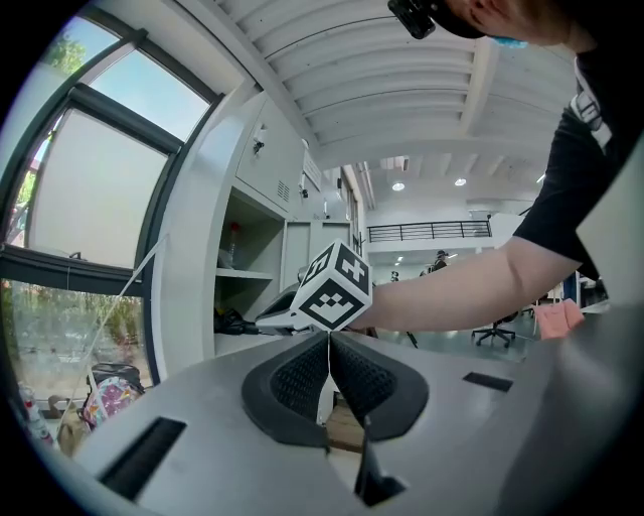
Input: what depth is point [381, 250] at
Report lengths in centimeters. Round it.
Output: 650 centimeters.
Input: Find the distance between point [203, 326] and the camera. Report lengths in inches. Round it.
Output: 10 inches.
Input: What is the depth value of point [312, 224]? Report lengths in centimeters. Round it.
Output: 55 centimeters.
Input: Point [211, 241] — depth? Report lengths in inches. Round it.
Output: 11 inches.
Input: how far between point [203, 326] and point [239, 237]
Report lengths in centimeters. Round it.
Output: 50 centimeters.
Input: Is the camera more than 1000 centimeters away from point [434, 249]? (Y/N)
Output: N.
